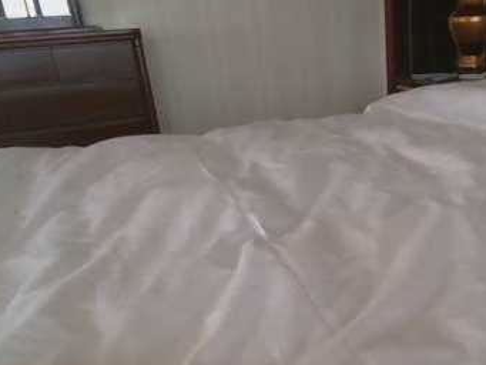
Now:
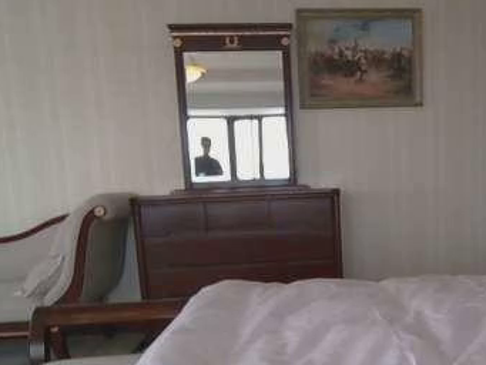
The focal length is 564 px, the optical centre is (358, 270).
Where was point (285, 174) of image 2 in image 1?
[67, 13]
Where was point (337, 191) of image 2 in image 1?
[137, 32]
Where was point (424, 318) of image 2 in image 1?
[261, 170]
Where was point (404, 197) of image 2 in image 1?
[219, 37]
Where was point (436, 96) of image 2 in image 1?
out of view
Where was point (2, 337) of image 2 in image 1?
out of view
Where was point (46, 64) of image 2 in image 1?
out of view
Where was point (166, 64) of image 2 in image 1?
out of view
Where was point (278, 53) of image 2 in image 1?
out of view
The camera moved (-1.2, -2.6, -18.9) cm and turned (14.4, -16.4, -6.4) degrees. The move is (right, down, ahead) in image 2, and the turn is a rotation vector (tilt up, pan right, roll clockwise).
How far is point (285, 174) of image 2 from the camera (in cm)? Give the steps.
Match in image 1: (67, 13)
Lens distortion: small
Corrected for the turn = (67, 13) rotated by (-14.4, 16.4, 6.4) degrees = (281, 167)
Shift in y = 167 - 174 = -7 px, too small to triangulate
Depth ≈ 361.6 cm
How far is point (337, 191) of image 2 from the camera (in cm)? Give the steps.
Match in image 1: (137, 32)
Lens distortion: small
Corrected for the turn = (137, 32) rotated by (-14.4, 16.4, 6.4) degrees = (334, 184)
Shift in y = 184 - 191 = -7 px, too small to triangulate
Depth ≈ 324.6 cm
